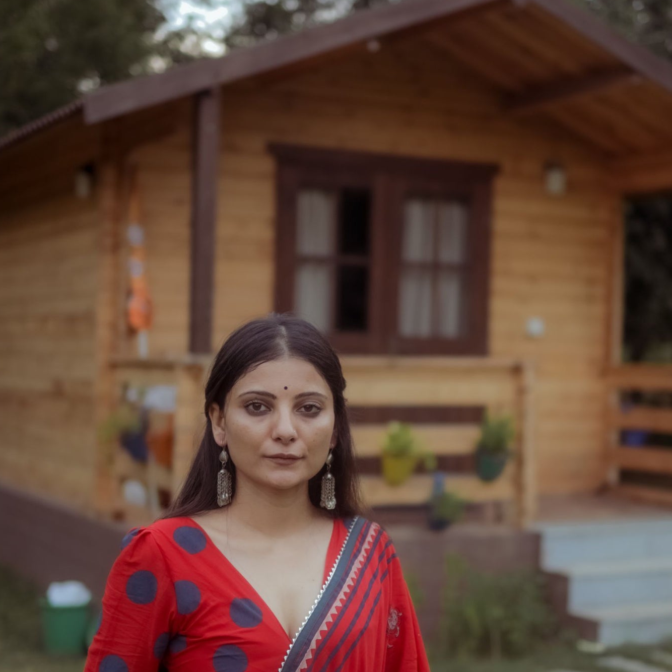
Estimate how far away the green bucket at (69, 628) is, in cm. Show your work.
Edge pixels: (66, 606), (66, 656)
Physical span ≈ 26.6 cm
Span in the image = 656 - 606 = 50 px
Focal length ≈ 1310 px
Depth = focal length * physical span / span in the image = 1310 * 26.6 / 50 = 696.9 cm
